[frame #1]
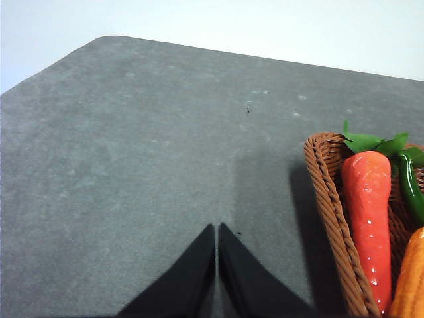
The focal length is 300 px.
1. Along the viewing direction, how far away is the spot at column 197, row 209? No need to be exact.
about 29 cm
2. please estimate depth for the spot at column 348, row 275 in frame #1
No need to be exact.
about 18 cm
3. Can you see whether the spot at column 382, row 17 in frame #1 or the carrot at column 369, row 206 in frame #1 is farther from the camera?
the spot at column 382, row 17 in frame #1
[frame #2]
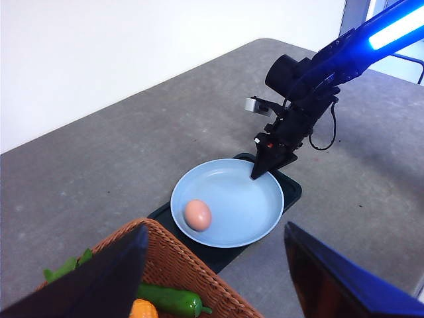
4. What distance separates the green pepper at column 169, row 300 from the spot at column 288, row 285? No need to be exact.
about 18 cm
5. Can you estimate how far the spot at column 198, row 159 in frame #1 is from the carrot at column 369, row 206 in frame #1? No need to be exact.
about 19 cm
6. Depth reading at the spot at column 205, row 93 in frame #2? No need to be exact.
about 87 cm
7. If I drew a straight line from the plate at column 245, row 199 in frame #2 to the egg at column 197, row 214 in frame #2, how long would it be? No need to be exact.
about 11 cm
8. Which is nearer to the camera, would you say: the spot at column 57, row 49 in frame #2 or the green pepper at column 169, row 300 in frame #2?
the green pepper at column 169, row 300 in frame #2
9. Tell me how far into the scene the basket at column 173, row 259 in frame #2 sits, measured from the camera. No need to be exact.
about 44 cm
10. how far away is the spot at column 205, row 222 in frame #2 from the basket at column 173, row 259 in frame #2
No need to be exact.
about 9 cm
